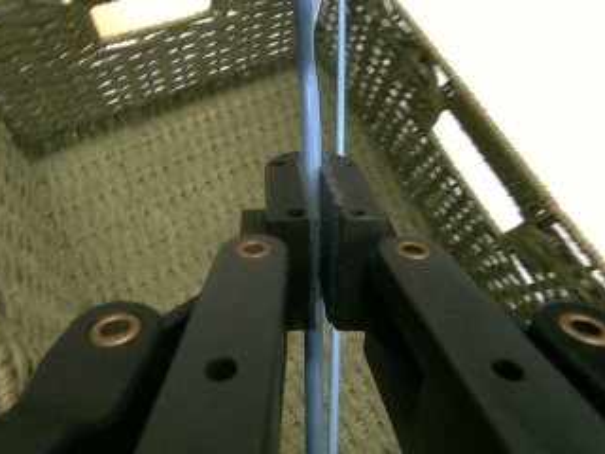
Which of the two, the point at [144, 106] or the point at [114, 290], is further from the camera?
point at [144, 106]
Can you tell me whether the point at [413, 27] or the point at [545, 110] is closer to the camera?
point at [413, 27]
what depth is the point at [377, 432] at
I need it in inches.
10.1
